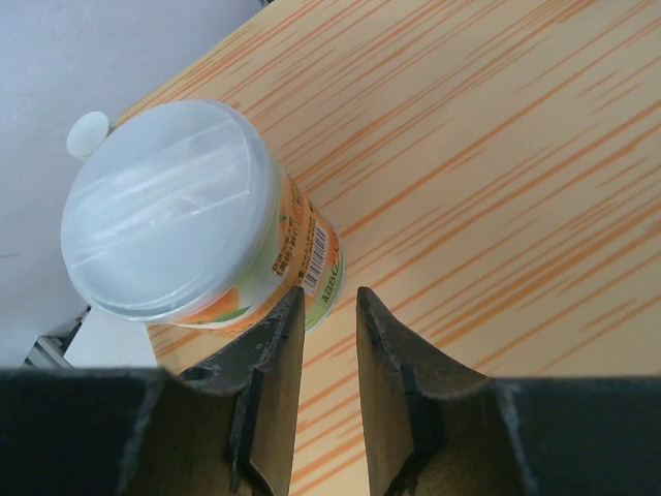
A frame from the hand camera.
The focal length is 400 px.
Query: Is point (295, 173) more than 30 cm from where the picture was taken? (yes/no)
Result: no
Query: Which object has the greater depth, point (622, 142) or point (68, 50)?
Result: point (68, 50)
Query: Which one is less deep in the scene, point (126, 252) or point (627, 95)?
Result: point (126, 252)
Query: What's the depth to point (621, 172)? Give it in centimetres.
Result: 16.4
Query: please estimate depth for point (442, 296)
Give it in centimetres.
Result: 17.2
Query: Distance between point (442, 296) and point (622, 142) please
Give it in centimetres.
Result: 9.9
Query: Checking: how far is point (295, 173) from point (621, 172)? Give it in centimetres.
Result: 14.8
